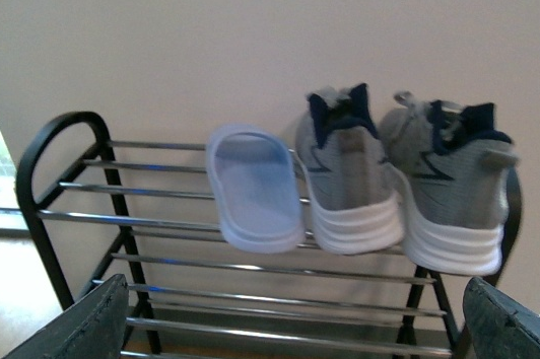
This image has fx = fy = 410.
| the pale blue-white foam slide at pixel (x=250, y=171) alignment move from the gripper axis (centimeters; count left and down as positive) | +2.3, +13.0 |
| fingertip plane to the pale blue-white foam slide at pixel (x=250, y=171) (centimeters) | 32.6 |
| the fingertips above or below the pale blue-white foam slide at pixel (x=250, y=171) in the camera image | below |
